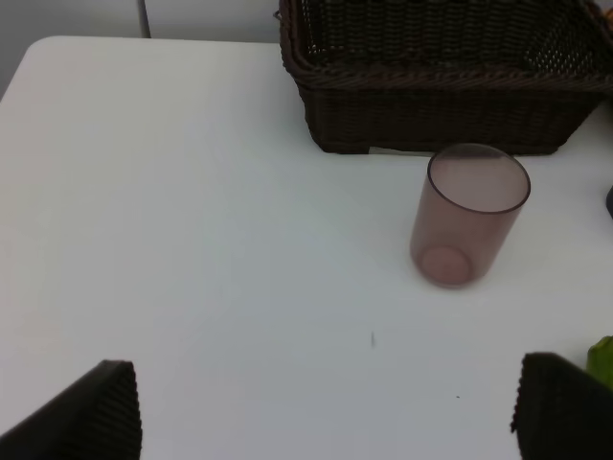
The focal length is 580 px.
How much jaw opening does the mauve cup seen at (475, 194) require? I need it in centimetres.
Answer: 6
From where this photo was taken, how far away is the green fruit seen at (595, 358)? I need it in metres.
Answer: 0.39
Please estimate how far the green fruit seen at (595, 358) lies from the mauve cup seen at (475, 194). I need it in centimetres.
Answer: 14
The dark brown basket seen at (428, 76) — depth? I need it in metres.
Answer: 0.46
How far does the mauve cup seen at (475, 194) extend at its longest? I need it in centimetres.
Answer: 11
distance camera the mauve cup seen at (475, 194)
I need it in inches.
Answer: 17
